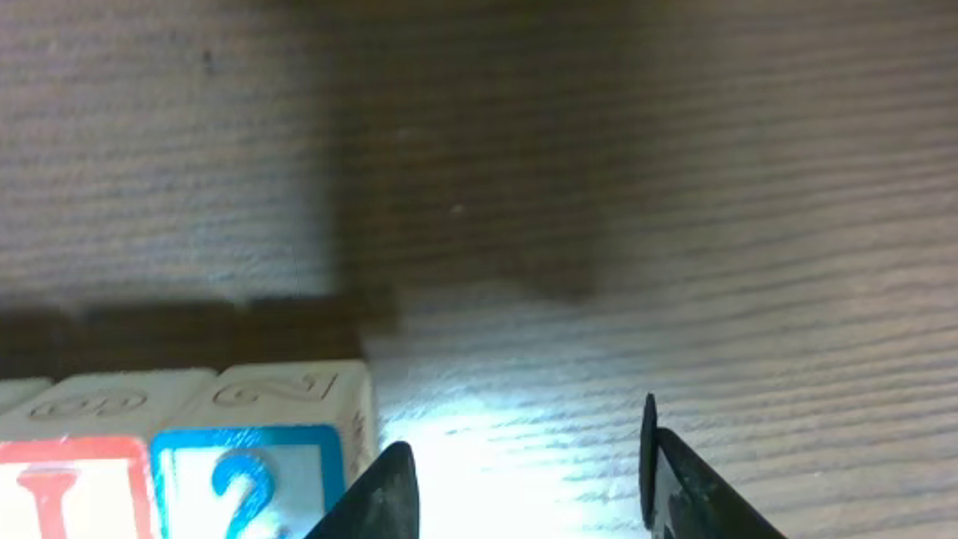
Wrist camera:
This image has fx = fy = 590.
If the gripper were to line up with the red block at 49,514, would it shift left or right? left
